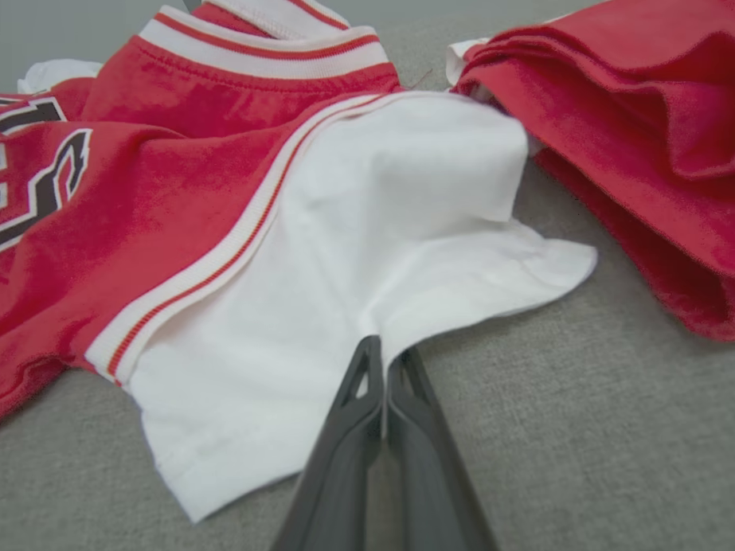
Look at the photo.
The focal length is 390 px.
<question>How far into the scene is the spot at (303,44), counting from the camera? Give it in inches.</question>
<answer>6.3</answer>
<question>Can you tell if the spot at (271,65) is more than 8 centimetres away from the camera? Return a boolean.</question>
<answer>True</answer>
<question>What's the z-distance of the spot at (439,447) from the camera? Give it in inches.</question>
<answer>2.5</answer>
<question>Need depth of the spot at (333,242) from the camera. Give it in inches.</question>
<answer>4.1</answer>
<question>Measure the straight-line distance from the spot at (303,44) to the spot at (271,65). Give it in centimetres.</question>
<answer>1.6</answer>
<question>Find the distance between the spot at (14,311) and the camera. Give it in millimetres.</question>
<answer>123</answer>
